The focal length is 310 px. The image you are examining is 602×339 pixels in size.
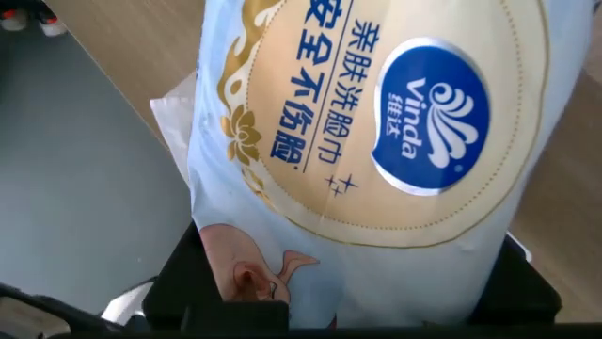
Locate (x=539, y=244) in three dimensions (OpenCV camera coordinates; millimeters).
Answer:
(290, 91, 371)

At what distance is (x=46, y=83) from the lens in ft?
3.859

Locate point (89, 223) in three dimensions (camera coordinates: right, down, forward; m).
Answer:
(-0.743, 0.190, 1.075)

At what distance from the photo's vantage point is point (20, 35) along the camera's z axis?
1220 mm

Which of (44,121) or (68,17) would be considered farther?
(44,121)

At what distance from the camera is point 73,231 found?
3.507ft

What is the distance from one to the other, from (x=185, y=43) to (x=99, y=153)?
91.4cm

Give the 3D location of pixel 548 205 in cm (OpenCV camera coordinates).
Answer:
(30.7, 4.4, 37.7)

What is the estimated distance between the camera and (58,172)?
1.108 m

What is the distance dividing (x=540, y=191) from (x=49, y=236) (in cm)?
137.8

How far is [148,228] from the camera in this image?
1.077 metres

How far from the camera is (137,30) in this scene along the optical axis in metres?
0.433

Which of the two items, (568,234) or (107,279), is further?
(107,279)

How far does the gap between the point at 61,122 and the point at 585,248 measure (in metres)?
1.489

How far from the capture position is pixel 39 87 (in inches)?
46.21

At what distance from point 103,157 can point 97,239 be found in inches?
11.56

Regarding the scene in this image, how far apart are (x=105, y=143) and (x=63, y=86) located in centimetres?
30.1

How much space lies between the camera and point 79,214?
1.080 m

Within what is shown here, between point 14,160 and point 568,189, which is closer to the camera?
point 568,189

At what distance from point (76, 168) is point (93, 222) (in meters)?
0.215

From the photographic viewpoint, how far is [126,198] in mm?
1092
